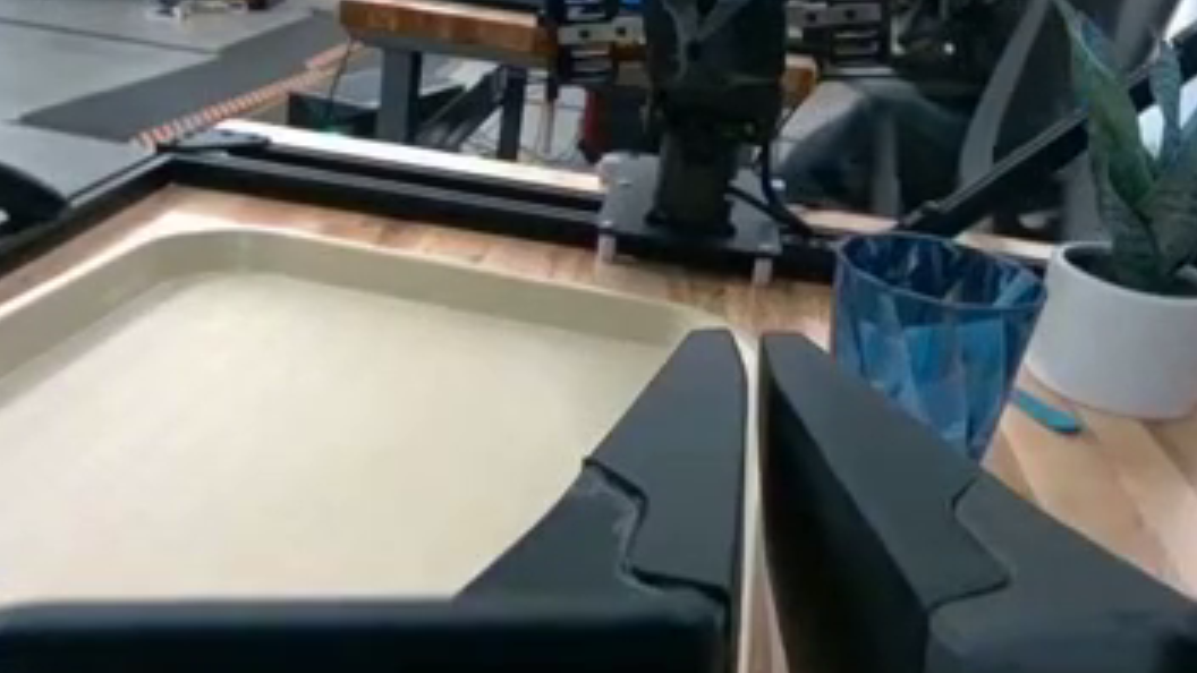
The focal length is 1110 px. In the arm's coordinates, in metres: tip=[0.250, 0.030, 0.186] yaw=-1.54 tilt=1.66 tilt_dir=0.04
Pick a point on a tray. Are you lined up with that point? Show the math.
Tray: at (270, 412)
Going straight down, the gripper lands: below the image
Gap right in the image: about -0.165 m
Gap up in the image: about 0.347 m
Image right, in the arm's axes = (cos(yaw), sin(yaw)) = (cos(-1.54), sin(-1.54)) = (0.031, -1.000)
Image up, in the arm's axes = (-sin(yaw), cos(yaw)) = (1.000, 0.031)
Move = gap right * image right + gap up * image up = -0.165 * (0.031, -1.000) + 0.347 * (1.000, 0.031) = (0.342, 0.176) m
New position = tip + move = (0.250, 0.030) + (0.342, 0.176) = (0.592, 0.206) m
Length of the move = sqrt(0.342^2 + 0.176^2) = 0.385 m
Lined up (within 0.02 m)? 0.385 >= 0.02, so no
